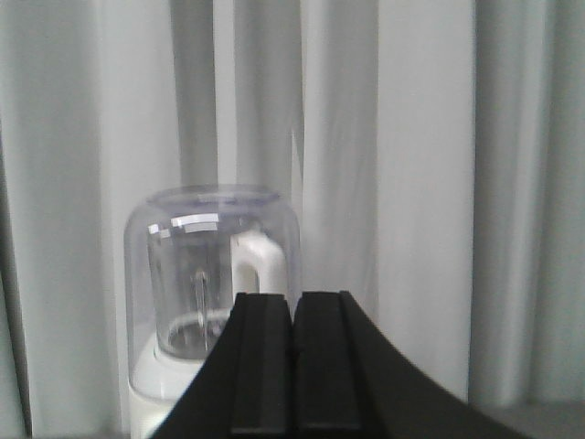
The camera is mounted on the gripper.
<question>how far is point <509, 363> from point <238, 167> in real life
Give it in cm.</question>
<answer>About 50.1 cm apart.</answer>
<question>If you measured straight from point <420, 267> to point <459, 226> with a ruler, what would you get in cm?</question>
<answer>Around 7.9 cm.</answer>
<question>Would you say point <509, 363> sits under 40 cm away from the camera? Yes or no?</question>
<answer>no</answer>
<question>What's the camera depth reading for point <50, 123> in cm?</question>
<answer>The camera is 58.3 cm from point <50, 123>.</answer>
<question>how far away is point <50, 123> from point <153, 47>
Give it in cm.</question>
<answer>Looks like 16.5 cm.</answer>
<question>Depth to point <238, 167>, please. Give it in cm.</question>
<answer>About 61.0 cm.</answer>
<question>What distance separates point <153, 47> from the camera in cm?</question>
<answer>56.4 cm, roughly.</answer>
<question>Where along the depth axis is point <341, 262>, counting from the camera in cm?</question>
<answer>It's about 64.1 cm away.</answer>
